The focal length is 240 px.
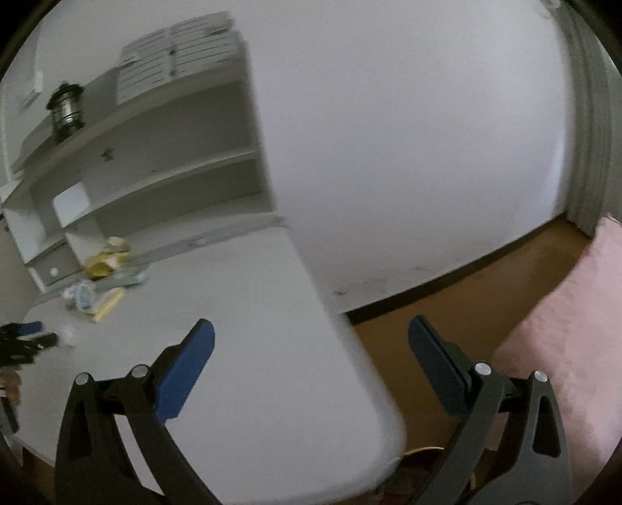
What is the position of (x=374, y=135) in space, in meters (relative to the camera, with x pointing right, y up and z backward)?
(0.167, 0.318, -0.561)

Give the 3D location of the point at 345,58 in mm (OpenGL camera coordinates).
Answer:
(80, 472, -424)

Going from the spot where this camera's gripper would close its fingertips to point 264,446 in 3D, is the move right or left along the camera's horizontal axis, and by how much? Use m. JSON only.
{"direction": "left", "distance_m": 0.035}

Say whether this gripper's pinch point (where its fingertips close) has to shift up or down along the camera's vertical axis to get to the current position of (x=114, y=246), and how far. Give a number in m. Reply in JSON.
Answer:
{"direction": "up", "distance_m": 0.055}

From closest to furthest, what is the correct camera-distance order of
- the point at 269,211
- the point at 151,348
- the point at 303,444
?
the point at 303,444, the point at 151,348, the point at 269,211

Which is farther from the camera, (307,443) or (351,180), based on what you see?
(351,180)

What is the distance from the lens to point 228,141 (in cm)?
47.0

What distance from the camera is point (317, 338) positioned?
21.0 cm

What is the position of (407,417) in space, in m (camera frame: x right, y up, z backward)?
(0.328, -0.552, -0.634)

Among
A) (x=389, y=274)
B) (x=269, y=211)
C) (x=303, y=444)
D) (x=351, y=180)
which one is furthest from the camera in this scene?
(x=389, y=274)

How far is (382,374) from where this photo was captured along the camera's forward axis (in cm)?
79.6

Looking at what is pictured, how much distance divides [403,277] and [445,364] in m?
0.907

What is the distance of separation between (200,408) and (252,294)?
0.143 metres

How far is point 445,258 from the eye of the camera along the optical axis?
0.952m

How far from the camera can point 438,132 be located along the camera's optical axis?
0.603m

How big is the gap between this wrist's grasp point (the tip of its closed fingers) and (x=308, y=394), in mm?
82

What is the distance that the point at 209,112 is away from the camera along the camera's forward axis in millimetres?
421

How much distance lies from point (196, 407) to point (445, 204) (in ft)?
3.007

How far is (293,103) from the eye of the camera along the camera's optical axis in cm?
45.8

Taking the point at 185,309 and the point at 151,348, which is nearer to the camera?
the point at 151,348

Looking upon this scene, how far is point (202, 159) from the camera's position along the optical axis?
0.455 metres

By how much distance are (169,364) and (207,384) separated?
141 millimetres

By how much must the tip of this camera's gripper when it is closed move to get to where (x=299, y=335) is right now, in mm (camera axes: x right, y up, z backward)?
(-13, -38, -86)

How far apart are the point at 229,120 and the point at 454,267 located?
1.106 m

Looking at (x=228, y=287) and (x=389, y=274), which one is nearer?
(x=228, y=287)

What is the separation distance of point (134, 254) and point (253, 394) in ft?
1.345

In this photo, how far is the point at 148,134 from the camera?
15.57 inches
